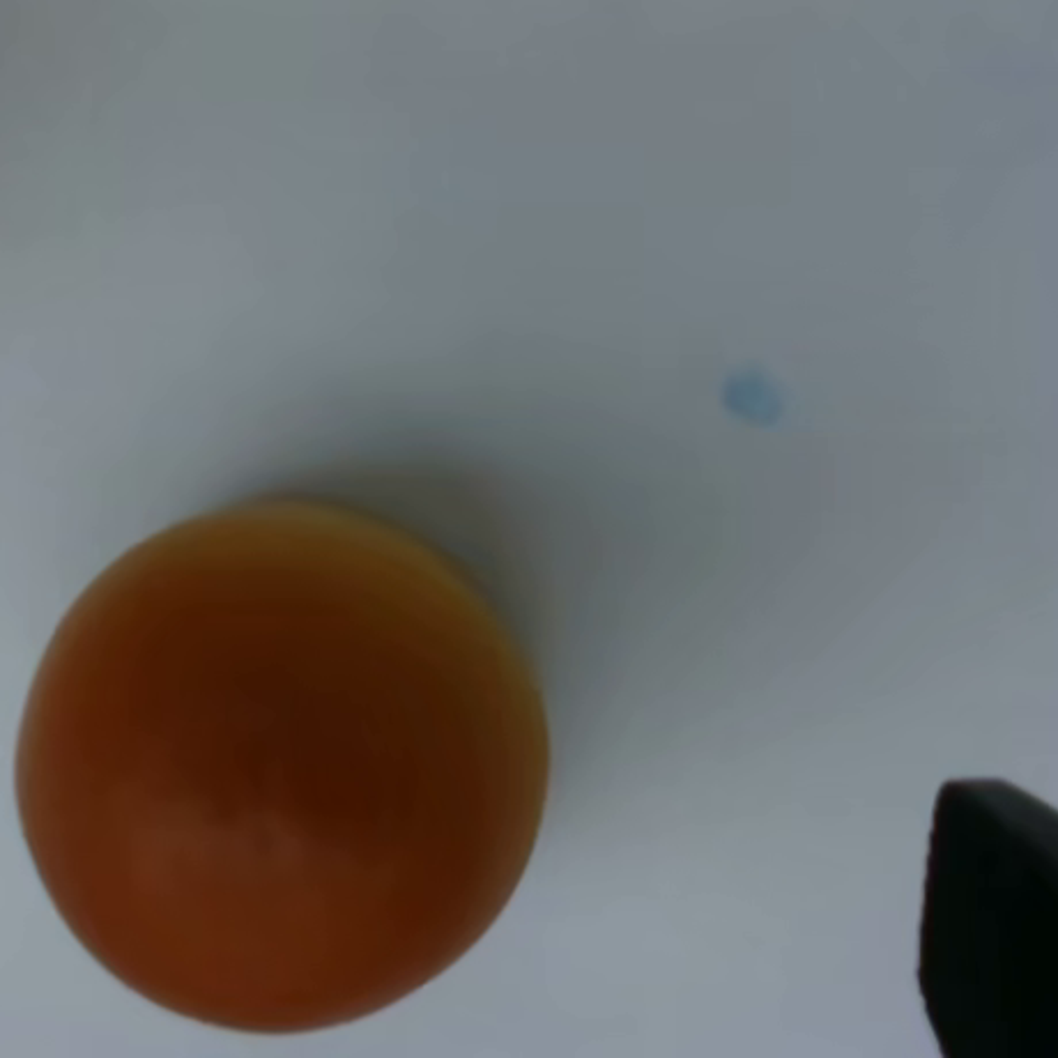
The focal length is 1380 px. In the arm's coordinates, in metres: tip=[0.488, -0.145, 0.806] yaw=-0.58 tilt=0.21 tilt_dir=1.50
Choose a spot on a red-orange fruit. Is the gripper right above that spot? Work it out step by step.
Red-orange fruit: at (286, 741)
Where the gripper would land: (424, 702)
Error right in the image ≈ -0.015 m
Error up in the image ≈ -0.003 m
Image right, in the arm's axes = (cos(yaw), sin(yaw)) = (cos(-0.58), sin(-0.58)) = (0.836, -0.548)
Image up, in the arm's axes = (-sin(yaw), cos(yaw)) = (0.548, 0.836)
Move = error right × image right + error up × image up = -0.015 × (0.836, -0.548) + (-0.003) × (0.548, 0.836) = (-0.014, 0.006) m
New position = tip + move = (0.488, -0.145) + (-0.014, 0.006) = (0.474, -0.139) m
Distance to move = √((-0.014)² + 0.006²) = 0.015 m
Lined up (within 0.02 m)? 0.015 < 0.02, so yes
